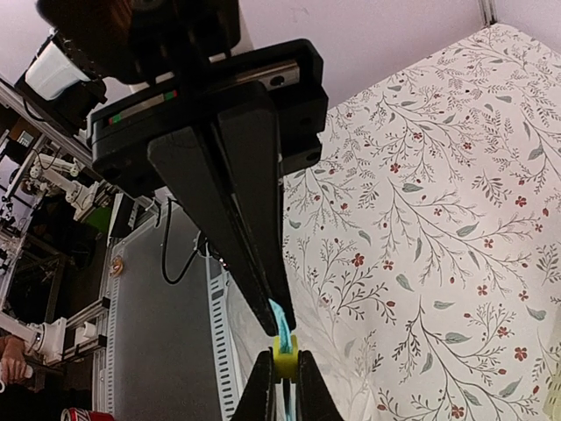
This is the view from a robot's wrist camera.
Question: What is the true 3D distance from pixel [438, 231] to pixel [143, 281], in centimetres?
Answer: Taking depth into account, pixel [438, 231] and pixel [143, 281] are 64.0 centimetres apart.

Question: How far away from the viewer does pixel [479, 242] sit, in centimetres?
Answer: Pixel [479, 242] is at a depth of 32.7 centimetres.

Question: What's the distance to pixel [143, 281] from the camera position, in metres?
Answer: From where the picture was taken, pixel [143, 281] is about 0.662 metres away.

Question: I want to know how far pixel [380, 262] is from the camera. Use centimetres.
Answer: Measured from the camera, pixel [380, 262] is 39.1 centimetres away.

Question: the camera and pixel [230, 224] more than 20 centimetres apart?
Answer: no

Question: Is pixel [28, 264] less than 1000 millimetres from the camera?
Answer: no

